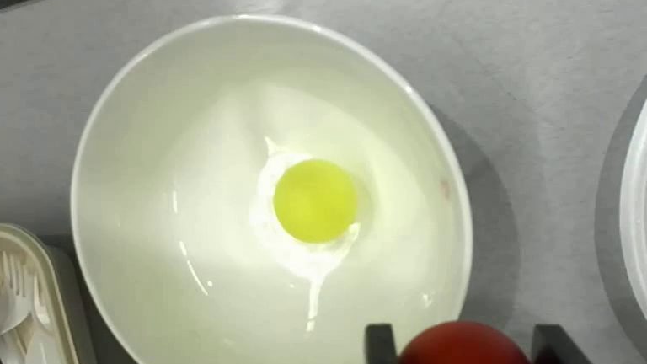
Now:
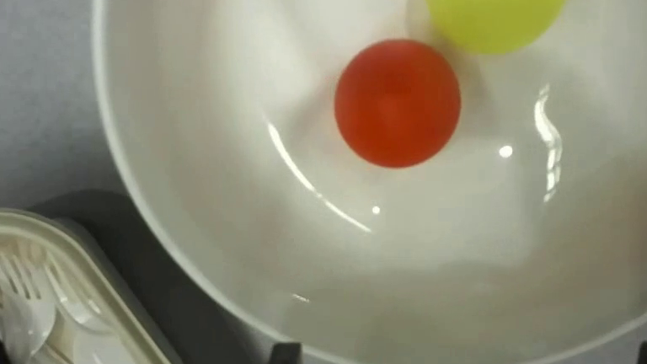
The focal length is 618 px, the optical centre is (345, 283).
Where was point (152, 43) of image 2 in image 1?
[129, 162]
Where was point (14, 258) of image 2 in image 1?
[18, 264]
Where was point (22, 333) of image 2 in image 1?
[3, 316]
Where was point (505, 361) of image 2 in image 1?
out of view
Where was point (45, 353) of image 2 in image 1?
[11, 336]
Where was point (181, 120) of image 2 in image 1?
[135, 209]
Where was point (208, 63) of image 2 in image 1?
[166, 184]
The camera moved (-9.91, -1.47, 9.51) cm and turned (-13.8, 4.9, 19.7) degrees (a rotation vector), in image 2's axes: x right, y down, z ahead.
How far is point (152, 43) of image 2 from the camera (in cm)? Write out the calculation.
In image 1: (129, 162)
Lens distortion: small
With the camera's turn undone = (129, 162) rotated by (13.8, -4.9, -19.7) degrees = (-7, 93)
Parallax in x = -7 − 152 = -159 px
Pixels from centre = -7 − 345 = -352 px
Depth = (focal length × move right − pixels from centre × move ahead) ÷ parallax = (618 × (-9.91) − (-352) × 9.51) ÷ (-159) = (-6124.38 − (-3347.52)) ÷ (-159) = -2776.86 ÷ (-159) = 17.5 cm
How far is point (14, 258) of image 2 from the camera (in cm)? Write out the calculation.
In image 1: (18, 264)
Lens distortion: small
With the camera's turn undone = (18, 264) rotated by (13.8, -4.9, -19.7) degrees = (-70, 240)
Parallax in x = -70 − 14 = -84 px
Pixels from centre = -70 − 345 = -415 px
Depth = (focal length × move right − pixels from centre × move ahead) ÷ parallax = (618 × (-9.91) − (-415) × 9.51) ÷ (-84) = (-6124.38 − (-3946.65)) ÷ (-84) = -2177.73 ÷ (-84) = 25.9 cm
